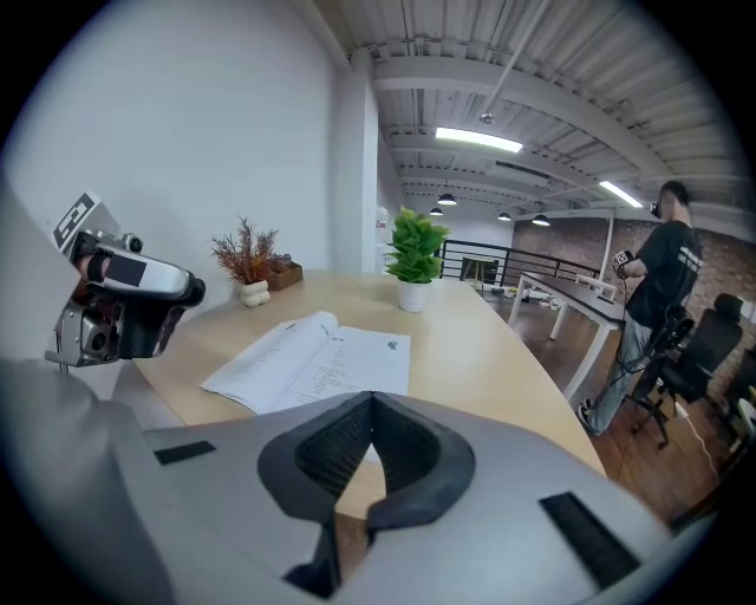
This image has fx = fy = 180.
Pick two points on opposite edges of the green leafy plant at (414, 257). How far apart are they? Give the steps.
True size ≈ 17.6 cm
Edges: (409, 281), (424, 216)
Size in the image = √((424 - 409)² + (281 - 216)²) = 67 px
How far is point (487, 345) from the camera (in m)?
0.38
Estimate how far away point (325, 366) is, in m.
0.29
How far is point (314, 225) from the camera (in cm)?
118.2
